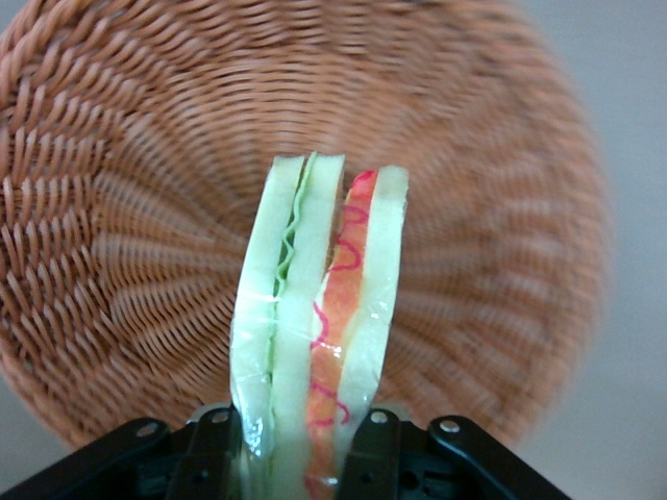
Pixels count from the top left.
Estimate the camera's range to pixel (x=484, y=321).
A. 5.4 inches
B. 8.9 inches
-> B.
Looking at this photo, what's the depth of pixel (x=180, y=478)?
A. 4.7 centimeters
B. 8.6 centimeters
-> B.
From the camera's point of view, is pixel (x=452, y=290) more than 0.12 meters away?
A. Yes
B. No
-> A.
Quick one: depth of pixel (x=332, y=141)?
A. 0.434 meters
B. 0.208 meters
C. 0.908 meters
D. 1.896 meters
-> B.
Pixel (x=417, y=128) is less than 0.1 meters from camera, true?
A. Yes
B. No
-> B.
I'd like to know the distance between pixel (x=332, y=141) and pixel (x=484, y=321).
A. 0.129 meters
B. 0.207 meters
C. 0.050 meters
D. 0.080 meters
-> A.
